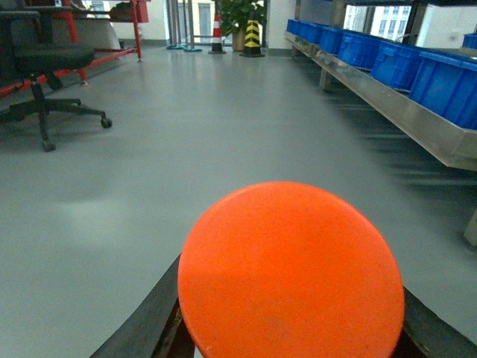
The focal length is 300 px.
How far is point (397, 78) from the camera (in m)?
1.228
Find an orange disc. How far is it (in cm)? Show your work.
Location: (291, 271)
Opposite edges: (178, 269), (399, 269)
Span in pixels = 399 - 178 = 221 px
Physical span: about 4.7 cm
Depth = focal length * physical span / span in pixels = 300 * 4.7 / 221 = 6.4 cm
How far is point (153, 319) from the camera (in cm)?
6.4
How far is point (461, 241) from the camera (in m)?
0.967
